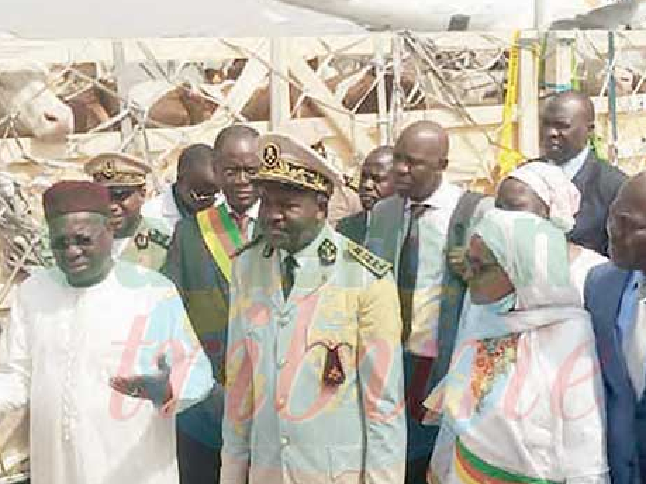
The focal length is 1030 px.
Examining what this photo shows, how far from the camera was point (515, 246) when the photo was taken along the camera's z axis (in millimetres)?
2341

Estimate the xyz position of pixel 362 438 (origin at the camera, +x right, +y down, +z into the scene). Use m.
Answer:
(0.10, 0.52, 2.70)

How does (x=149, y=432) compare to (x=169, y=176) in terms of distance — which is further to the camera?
(x=169, y=176)

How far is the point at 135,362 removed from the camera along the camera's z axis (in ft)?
8.93

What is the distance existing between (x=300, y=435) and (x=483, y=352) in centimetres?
55

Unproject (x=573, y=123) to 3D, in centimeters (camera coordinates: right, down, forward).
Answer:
(107, -51, 439)

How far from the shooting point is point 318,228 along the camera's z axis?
2.74m

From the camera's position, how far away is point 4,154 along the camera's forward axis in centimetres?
372

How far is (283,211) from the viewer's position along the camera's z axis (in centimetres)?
268

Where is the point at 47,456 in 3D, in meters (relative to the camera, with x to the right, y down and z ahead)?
(-0.73, 0.57, 2.71)

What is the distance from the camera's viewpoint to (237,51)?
424 cm

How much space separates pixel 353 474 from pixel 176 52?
2.02 metres

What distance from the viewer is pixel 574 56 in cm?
532

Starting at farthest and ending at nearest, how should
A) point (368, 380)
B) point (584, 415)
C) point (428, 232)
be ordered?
point (428, 232)
point (368, 380)
point (584, 415)

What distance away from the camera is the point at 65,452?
2686 millimetres

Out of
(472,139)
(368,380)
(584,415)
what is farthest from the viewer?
(472,139)

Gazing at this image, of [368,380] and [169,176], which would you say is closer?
[368,380]

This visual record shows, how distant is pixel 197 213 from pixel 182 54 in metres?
0.77

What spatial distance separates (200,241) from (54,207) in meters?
0.85

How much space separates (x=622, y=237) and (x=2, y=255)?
2.26 meters

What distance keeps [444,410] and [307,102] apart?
7.58 ft

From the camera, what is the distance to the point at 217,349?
11.2 feet

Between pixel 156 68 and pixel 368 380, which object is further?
pixel 156 68
